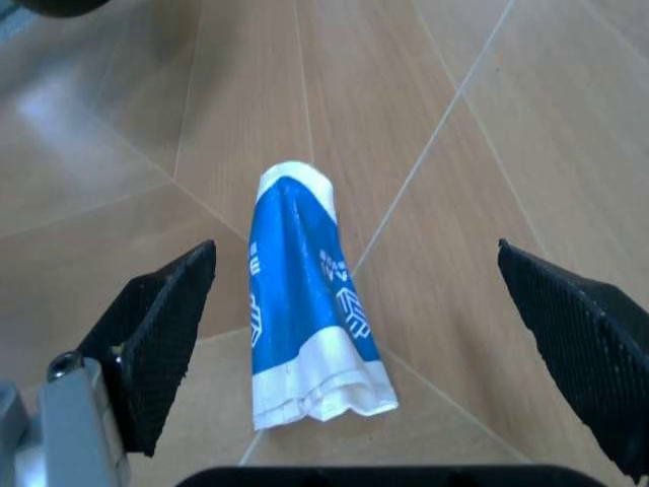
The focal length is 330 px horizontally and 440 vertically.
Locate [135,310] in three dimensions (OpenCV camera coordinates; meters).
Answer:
(-0.047, 0.012, 0.083)

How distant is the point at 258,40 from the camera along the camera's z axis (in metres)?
0.431

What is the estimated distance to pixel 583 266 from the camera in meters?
0.213

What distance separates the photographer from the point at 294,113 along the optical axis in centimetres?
34.4

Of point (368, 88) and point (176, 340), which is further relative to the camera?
point (368, 88)

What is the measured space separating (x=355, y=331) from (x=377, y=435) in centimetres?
4.8

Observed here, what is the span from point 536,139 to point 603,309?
0.231 meters

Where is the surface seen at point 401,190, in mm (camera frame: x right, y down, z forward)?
(66, -35, 270)

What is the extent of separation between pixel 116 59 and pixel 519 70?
0.535 m

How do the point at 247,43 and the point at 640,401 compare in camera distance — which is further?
the point at 247,43

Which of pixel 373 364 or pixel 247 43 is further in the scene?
pixel 247 43

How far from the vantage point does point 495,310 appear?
0.213 m

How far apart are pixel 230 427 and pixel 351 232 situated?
137 millimetres

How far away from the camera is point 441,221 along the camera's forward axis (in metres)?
0.249

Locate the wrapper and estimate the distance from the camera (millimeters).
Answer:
[309, 305], 175 millimeters

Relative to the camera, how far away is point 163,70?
441 mm

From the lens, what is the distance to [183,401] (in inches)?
9.22

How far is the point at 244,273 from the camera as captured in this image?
0.269 metres
